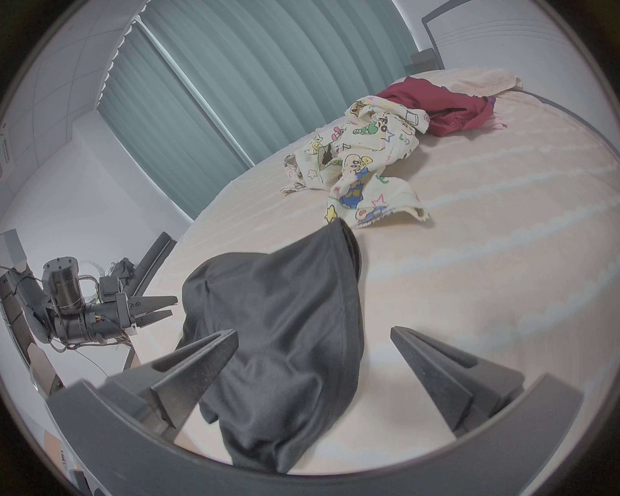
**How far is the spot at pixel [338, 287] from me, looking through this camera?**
152 millimeters

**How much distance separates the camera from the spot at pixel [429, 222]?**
155 millimeters

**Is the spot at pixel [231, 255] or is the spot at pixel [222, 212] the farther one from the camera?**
The spot at pixel [222, 212]

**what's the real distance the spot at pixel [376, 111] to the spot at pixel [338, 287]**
306 millimeters

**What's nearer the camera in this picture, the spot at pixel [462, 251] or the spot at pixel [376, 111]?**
The spot at pixel [462, 251]

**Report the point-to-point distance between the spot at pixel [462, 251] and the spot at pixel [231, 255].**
318 millimeters

